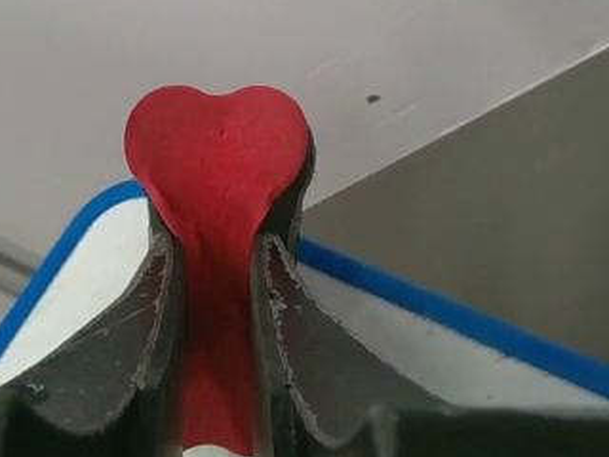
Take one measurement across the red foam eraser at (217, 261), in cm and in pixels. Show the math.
Real span ≈ 6.6 cm
Edges: (217, 96), (217, 444)
Span in pixels = 444 - 96 = 348 px
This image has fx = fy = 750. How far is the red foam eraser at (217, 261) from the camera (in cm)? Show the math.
Depth = focal length * real span / span in pixels = 750 * 6.6 / 348 = 14.2 cm
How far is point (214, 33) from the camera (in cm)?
33.8
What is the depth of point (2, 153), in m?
0.467
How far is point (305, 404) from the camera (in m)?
0.076
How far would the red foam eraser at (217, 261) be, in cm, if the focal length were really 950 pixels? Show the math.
Depth = focal length * real span / span in pixels = 950 * 6.6 / 348 = 18.0 cm
